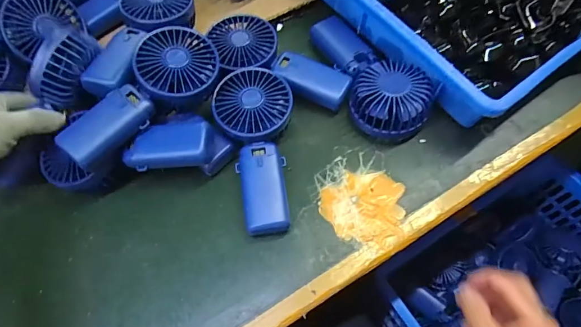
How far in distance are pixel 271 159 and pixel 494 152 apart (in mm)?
245

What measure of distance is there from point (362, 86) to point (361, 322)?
1.139ft

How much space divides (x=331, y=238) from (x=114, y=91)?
26.4cm

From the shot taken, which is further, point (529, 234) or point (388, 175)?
point (529, 234)

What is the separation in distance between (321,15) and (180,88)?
0.791 ft

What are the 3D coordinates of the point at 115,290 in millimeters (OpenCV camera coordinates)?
(-175, 126, 357)

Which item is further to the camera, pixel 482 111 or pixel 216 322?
pixel 482 111

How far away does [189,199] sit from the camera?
407 millimetres

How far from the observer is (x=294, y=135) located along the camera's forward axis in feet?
1.412

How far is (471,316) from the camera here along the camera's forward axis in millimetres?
378

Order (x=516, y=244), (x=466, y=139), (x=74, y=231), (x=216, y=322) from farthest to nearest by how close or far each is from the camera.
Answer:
(x=516, y=244), (x=466, y=139), (x=74, y=231), (x=216, y=322)

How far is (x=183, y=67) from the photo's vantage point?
1.241 ft

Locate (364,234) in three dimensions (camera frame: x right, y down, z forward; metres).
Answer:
(0.074, 0.072, 0.376)

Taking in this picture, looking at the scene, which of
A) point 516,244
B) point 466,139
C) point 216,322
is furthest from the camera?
point 516,244

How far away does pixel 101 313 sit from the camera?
0.345 meters

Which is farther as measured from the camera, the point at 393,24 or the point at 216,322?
the point at 393,24

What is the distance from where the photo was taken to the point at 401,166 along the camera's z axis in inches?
16.18

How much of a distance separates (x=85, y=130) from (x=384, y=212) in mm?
308

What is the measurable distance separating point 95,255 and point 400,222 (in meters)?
0.318

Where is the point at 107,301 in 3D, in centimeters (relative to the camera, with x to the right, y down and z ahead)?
(-18.1, 13.6, 35.1)

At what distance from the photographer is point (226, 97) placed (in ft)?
1.327

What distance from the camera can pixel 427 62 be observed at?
0.395 metres

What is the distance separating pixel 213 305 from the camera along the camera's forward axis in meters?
0.349
